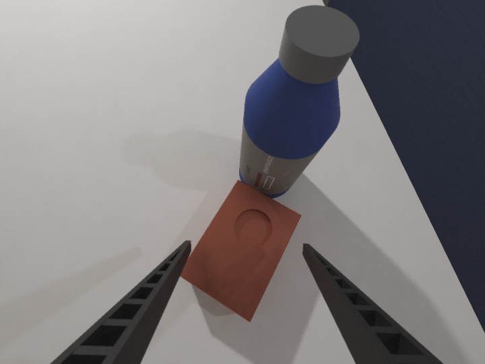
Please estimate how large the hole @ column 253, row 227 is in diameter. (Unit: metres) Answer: 0.030 m
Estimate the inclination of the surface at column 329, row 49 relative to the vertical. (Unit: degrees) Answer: 90 deg
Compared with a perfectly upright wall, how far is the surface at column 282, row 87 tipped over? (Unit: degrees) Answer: 29 deg
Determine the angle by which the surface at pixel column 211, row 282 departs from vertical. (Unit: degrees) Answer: 90 deg
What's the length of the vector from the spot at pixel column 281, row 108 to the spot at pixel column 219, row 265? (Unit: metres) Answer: 0.116 m
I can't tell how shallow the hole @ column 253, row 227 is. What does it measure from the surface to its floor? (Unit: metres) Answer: 0.006 m
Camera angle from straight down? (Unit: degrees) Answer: 21 deg
